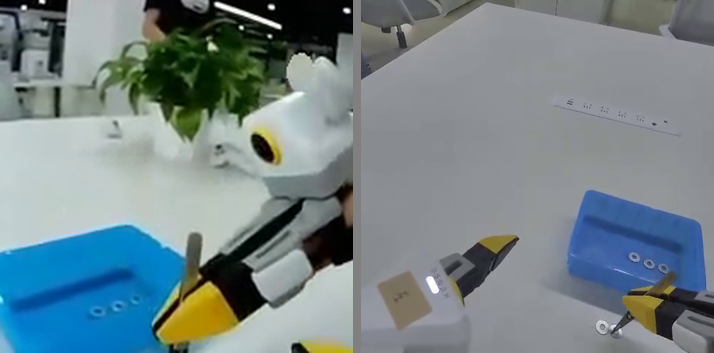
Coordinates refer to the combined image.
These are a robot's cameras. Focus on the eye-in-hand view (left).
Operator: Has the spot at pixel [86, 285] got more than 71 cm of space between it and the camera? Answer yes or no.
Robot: No.
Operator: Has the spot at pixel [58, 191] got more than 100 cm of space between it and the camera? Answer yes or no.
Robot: No.
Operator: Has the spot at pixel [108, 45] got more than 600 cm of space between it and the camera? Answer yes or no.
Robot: No.
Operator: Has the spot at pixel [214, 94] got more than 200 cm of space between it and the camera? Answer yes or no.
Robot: No.
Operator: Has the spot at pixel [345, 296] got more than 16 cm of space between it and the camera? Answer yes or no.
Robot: Yes.
